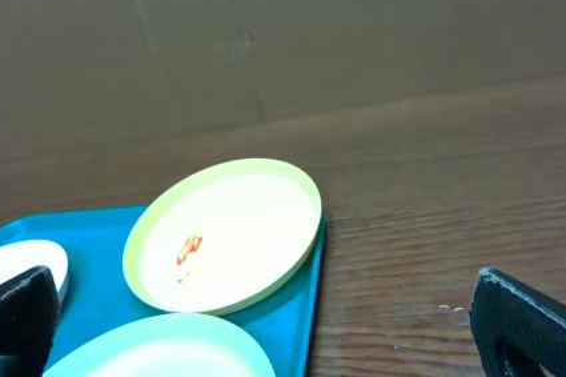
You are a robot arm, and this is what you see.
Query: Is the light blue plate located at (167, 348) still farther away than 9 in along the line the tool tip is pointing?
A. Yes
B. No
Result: B
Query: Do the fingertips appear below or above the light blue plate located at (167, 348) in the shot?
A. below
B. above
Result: B
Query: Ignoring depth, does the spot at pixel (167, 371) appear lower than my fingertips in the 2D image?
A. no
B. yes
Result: B
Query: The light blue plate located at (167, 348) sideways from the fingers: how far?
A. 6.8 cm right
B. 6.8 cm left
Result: B
